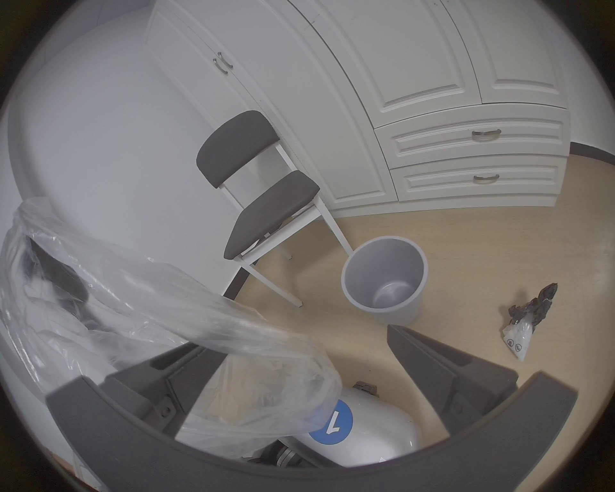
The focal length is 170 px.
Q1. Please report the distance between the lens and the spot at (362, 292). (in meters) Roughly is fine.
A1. roughly 0.53 m

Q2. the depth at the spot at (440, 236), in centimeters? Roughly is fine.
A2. roughly 58 cm

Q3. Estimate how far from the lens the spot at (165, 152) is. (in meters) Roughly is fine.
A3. roughly 0.74 m

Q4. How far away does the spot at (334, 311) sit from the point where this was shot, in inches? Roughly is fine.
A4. roughly 26 in

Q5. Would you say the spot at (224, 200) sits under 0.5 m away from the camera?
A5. no

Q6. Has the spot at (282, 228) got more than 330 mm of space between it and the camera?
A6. yes

